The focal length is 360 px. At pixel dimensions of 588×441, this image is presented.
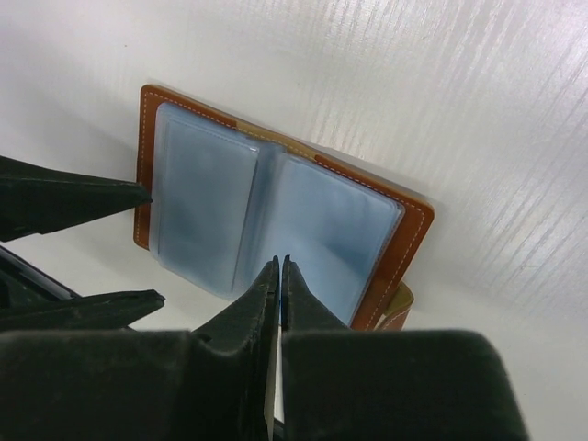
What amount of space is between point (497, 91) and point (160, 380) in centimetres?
14.5

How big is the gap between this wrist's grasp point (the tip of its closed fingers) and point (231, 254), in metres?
0.05

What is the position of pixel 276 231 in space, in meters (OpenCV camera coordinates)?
(-0.010, 0.004, 0.176)

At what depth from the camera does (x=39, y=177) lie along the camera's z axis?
152 millimetres

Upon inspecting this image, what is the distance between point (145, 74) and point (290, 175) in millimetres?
98

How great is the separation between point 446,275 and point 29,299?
35.9cm

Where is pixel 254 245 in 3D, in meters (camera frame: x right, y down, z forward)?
(-0.021, 0.012, 0.184)

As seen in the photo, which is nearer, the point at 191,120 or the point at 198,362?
the point at 198,362

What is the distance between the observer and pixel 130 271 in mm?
255

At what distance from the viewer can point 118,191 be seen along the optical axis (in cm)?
17.4

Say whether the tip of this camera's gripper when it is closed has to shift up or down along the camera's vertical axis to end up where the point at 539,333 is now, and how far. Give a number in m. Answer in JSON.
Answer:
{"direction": "down", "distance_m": 0.030}

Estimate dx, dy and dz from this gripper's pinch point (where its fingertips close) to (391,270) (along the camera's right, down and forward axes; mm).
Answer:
(50, 2, 17)

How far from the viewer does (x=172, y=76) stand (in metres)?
0.18

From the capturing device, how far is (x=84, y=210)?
17.7 cm

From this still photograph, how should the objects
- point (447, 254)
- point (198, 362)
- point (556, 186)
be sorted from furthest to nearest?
1. point (447, 254)
2. point (556, 186)
3. point (198, 362)

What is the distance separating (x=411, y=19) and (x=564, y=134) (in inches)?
2.74

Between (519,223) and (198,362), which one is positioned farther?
(519,223)

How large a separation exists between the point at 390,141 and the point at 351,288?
0.233 feet

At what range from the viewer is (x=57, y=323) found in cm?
13.3

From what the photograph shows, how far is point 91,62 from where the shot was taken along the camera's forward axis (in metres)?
0.20

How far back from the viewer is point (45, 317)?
13.0 centimetres

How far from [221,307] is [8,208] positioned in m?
0.12

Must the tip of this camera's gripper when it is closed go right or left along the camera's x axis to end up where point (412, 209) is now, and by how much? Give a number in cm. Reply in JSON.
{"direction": "right", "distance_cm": 5.5}

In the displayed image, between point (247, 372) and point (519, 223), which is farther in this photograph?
point (519, 223)

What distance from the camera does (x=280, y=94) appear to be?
163mm

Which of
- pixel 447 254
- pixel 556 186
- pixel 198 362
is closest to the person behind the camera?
pixel 198 362

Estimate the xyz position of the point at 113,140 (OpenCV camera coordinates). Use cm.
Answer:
(-10.9, -4.9, 21.4)
